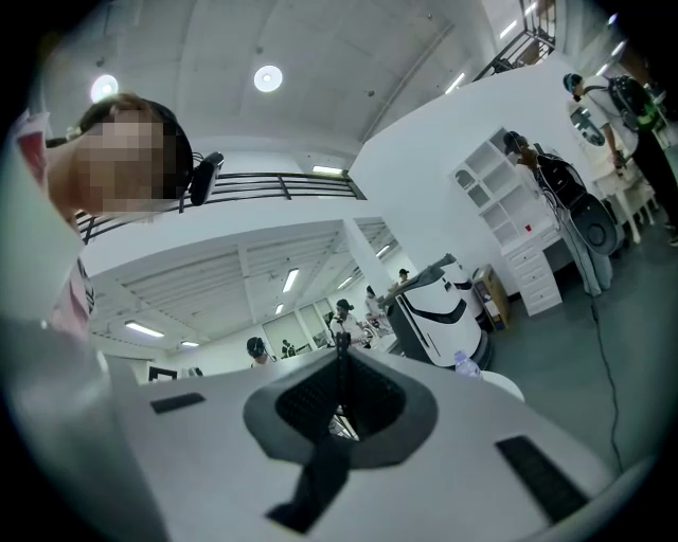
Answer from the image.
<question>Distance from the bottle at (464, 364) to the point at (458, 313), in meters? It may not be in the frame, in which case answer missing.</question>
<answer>1.04</answer>
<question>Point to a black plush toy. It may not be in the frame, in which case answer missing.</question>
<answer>missing</answer>
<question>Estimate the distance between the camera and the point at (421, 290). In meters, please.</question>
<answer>1.25</answer>
